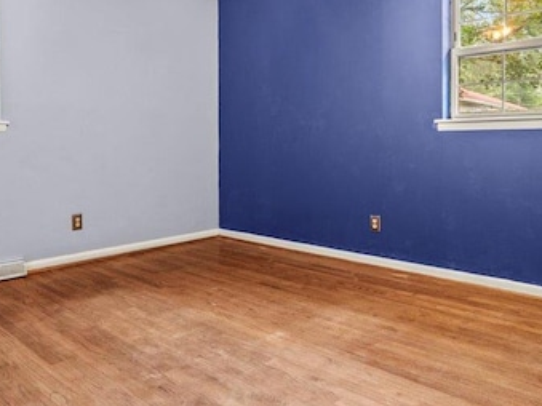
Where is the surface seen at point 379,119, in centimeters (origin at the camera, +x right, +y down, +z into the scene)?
(84, -66, 357)

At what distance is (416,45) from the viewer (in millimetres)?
3313

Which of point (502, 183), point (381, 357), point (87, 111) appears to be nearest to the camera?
point (381, 357)

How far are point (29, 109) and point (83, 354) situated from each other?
2097 millimetres

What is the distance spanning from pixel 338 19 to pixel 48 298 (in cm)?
295

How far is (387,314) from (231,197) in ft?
8.00

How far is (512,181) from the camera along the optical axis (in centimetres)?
299

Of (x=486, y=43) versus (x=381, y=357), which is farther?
(x=486, y=43)

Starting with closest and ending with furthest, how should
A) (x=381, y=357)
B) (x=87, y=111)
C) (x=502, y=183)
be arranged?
(x=381, y=357), (x=502, y=183), (x=87, y=111)

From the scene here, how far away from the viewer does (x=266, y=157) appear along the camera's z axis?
14.4ft

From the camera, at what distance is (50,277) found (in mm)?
3394

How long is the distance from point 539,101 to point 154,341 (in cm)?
270

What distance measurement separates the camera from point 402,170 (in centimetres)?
349

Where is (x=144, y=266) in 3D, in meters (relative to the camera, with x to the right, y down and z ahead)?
(-0.98, 0.48, 3.69)

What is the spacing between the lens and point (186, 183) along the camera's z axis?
179 inches

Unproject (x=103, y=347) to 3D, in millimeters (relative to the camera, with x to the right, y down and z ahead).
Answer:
(-781, 662, 2238)

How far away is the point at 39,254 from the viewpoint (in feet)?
11.8

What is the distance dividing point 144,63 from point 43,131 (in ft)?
3.56

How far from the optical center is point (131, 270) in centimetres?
356

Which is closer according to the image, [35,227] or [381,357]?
[381,357]

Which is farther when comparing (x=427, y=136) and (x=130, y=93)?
(x=130, y=93)

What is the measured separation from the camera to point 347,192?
382 centimetres

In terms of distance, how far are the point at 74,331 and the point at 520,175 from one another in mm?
2758
